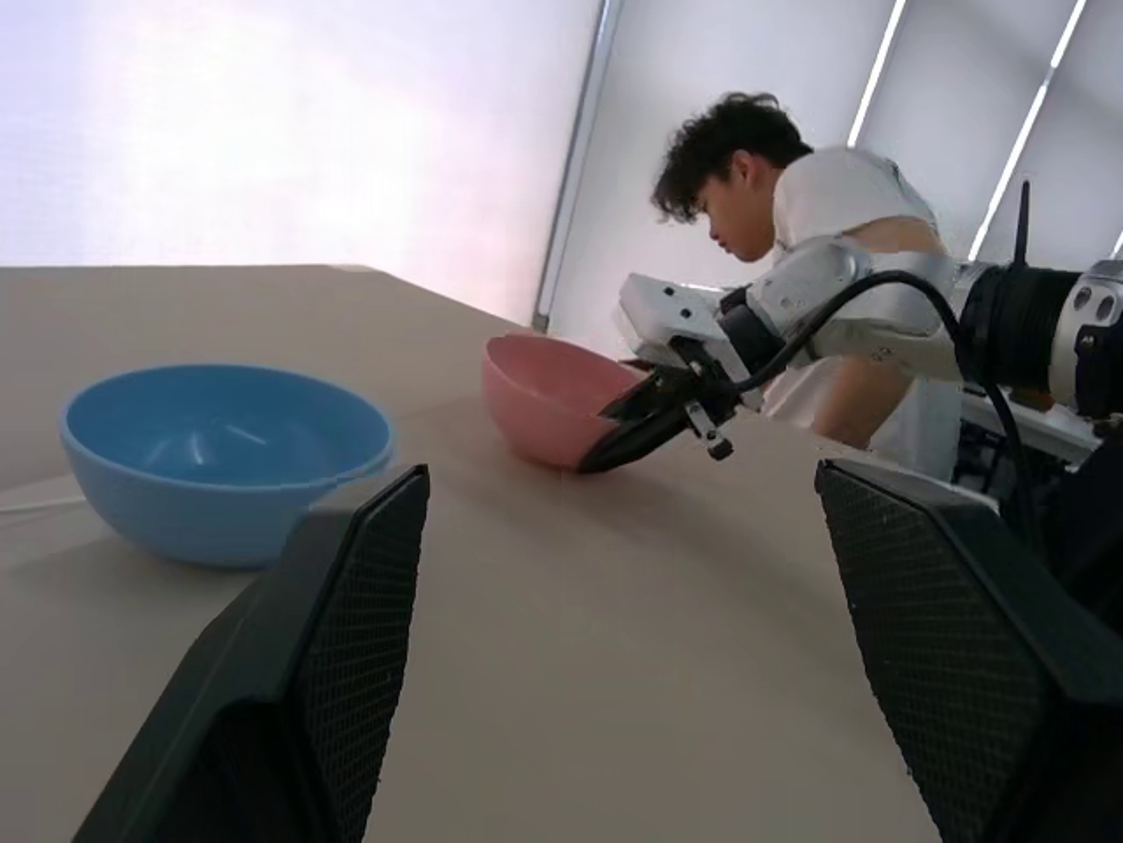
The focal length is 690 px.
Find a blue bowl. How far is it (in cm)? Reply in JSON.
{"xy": [200, 461], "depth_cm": 35.3}
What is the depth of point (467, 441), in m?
0.479
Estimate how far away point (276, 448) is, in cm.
37.6
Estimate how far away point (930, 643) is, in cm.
7.2
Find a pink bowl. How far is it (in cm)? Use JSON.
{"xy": [571, 376], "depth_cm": 55.2}
